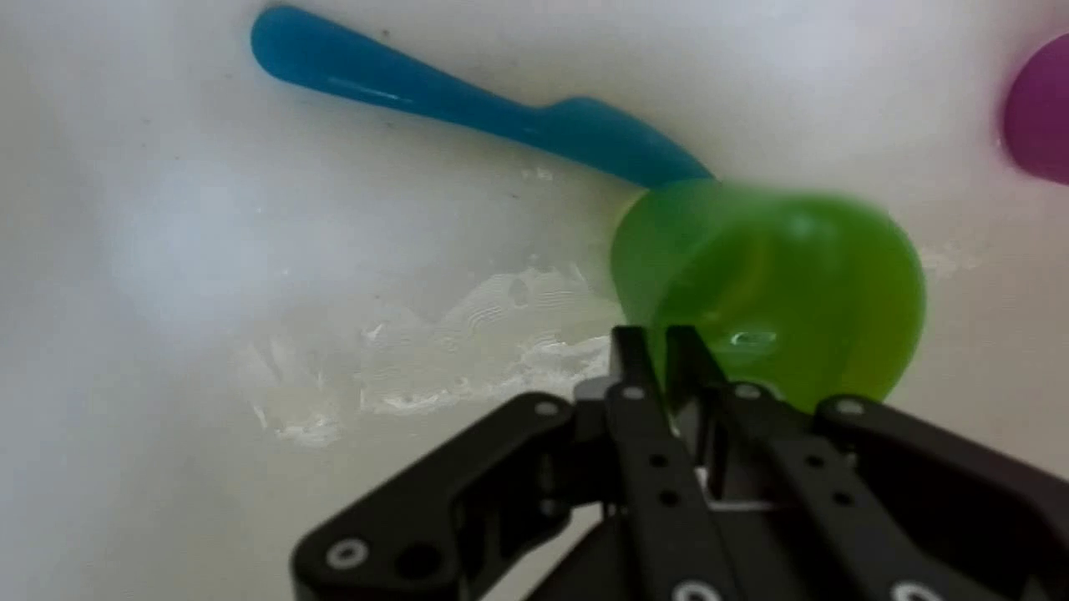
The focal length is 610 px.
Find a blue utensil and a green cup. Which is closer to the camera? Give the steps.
Blue utensil: pixel (502, 114), depth ≈ 21.2 cm
Green cup: pixel (793, 292), depth ≈ 18.6 cm
Comparison: 18.6 < 21.2
Answer: green cup
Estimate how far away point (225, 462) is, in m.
0.234
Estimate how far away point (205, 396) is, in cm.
22.5
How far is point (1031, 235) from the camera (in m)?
0.261
